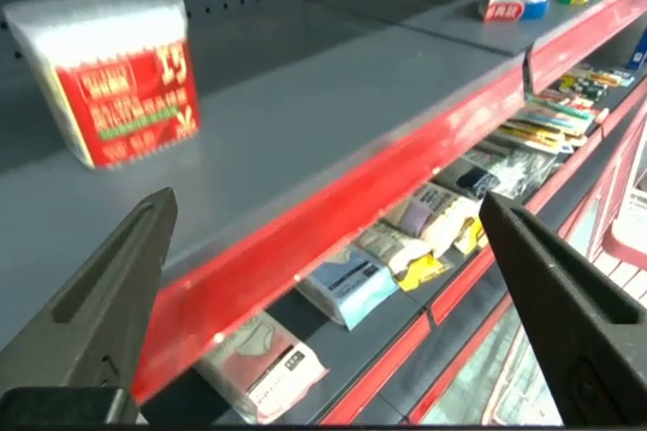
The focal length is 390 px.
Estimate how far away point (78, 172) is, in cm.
25.3
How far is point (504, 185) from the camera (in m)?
0.753
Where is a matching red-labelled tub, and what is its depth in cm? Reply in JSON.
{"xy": [110, 77], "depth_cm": 21.8}
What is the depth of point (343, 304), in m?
0.618
